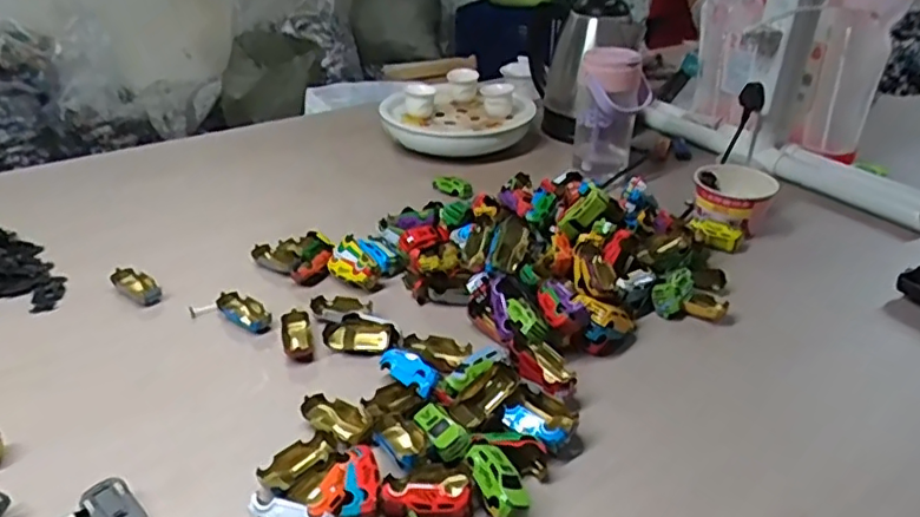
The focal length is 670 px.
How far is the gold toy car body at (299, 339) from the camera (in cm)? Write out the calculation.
Endpoints: (294, 308), (299, 363)
Real size ≈ 5.4 cm
Apparent size = √((299 - 294)² + (363 - 308)²) = 55 px
Depth = focal length × real size / apparent size = 670 × 5.4 / 55 = 65.8 cm
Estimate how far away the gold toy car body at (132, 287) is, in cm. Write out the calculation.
Endpoints: (114, 271), (160, 301)
Real size ≈ 6.1 cm
Apparent size = √((160 - 114)² + (301 - 271)²) = 55 px
Depth = focal length × real size / apparent size = 670 × 6.1 / 55 = 74.3 cm
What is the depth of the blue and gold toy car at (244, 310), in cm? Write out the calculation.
Endpoints: (217, 298), (270, 327)
Real size ≈ 6.4 cm
Apparent size = √((270 - 217)² + (327 - 298)²) = 60 px
Depth = focal length × real size / apparent size = 670 × 6.4 / 60 = 71.5 cm
